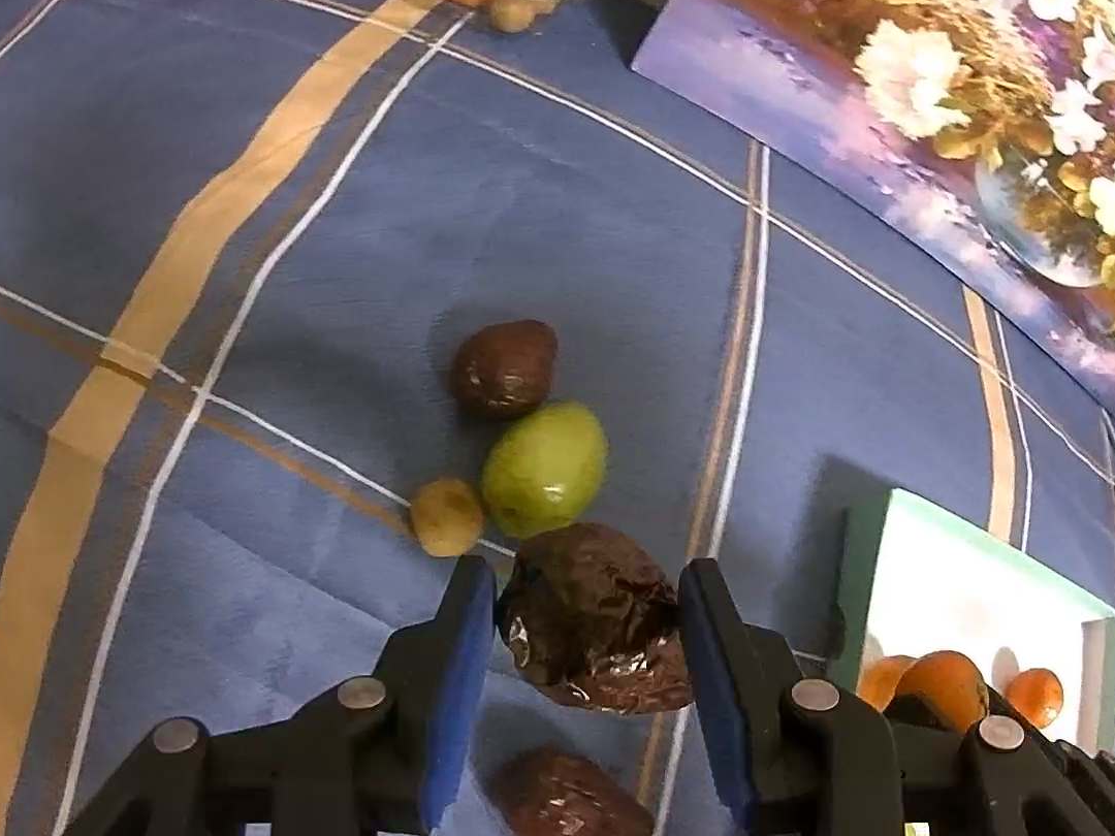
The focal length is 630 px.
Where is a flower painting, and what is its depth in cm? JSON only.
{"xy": [1034, 22], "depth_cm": 25.2}
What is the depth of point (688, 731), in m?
0.209
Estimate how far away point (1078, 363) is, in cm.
43.0
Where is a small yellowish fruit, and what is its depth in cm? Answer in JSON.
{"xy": [446, 517], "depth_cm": 18.9}
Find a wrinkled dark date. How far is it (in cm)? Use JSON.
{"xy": [596, 620], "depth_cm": 11.0}
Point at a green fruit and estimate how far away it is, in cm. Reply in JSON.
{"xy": [546, 468], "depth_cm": 19.4}
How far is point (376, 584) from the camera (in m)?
0.189
